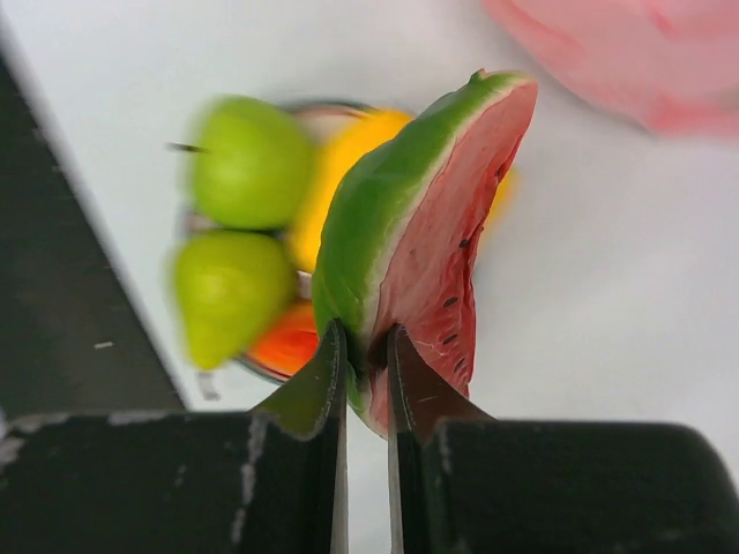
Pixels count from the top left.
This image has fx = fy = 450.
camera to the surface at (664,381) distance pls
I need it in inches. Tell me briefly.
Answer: Looks like 13.3 inches.
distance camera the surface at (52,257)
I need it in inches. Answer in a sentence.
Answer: It's 12.5 inches away.
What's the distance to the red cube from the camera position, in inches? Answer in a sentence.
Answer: I can't spot any red cube.
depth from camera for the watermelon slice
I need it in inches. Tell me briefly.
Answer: Around 5.3 inches.
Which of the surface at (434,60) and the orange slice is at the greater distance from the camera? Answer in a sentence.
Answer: I can't tell, because I don't see any orange slice.
